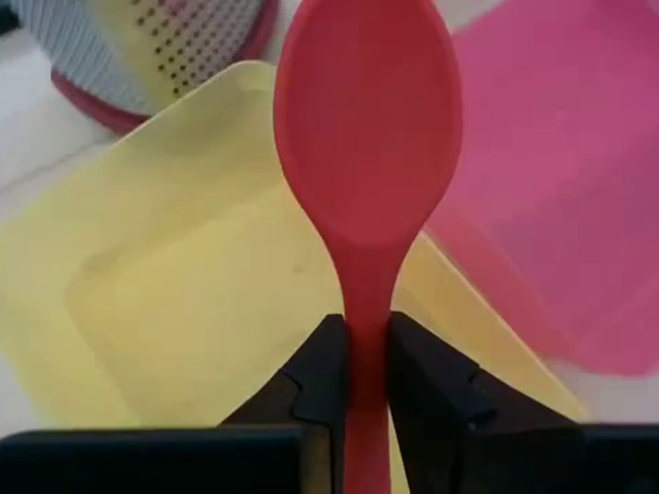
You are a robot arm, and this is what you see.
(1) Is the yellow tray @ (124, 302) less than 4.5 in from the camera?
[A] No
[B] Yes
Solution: A
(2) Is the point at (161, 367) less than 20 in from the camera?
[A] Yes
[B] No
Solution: A
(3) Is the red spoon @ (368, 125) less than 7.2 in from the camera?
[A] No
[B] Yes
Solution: B
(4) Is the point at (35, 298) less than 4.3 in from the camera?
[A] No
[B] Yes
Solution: A
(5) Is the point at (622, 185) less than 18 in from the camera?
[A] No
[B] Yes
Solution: B
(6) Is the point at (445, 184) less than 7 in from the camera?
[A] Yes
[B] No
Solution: A
